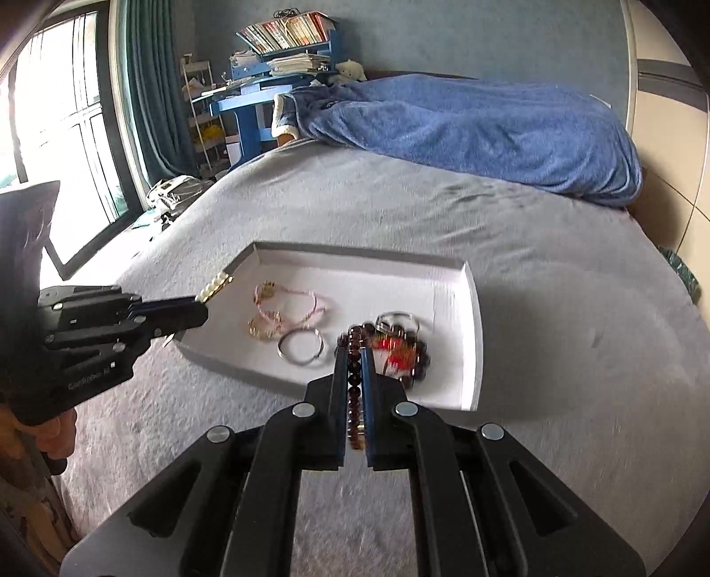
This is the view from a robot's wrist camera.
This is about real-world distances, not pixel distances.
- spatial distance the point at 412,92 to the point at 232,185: 32.1 inches
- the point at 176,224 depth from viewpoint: 19.9 inches
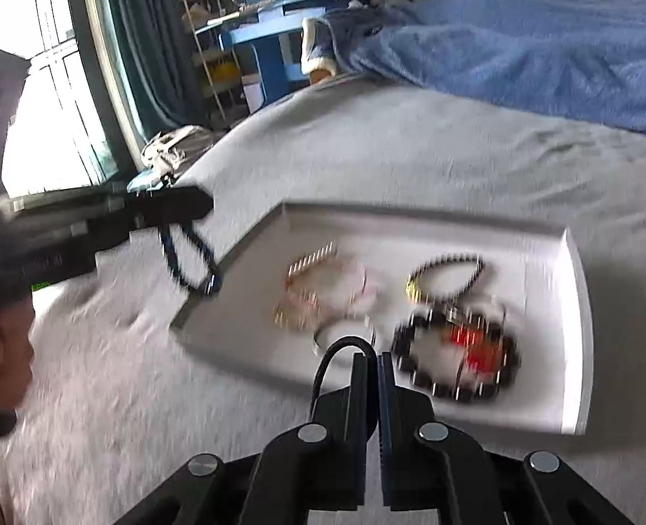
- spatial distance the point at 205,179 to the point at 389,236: 14.2 inches
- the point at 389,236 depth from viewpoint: 13.3 inches
